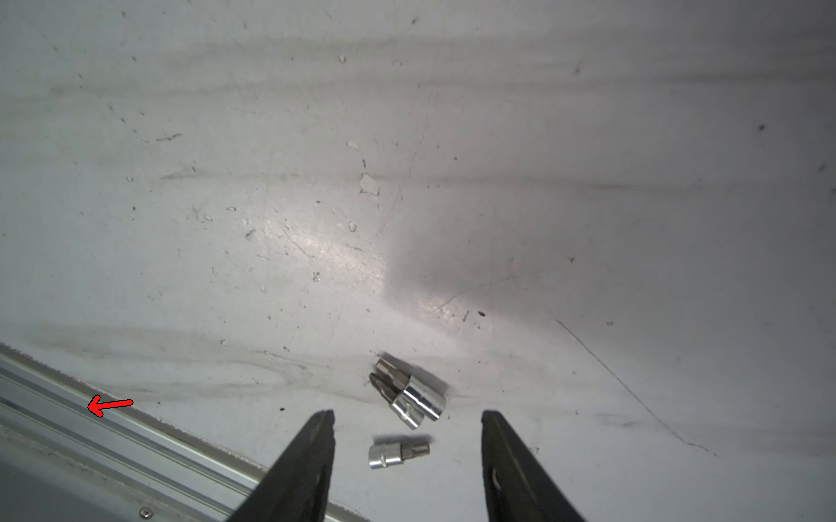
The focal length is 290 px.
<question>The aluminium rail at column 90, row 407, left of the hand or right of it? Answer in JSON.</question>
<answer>{"estimate": "left"}</answer>
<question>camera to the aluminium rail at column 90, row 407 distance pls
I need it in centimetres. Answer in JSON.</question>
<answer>{"estimate_cm": 18.8}</answer>
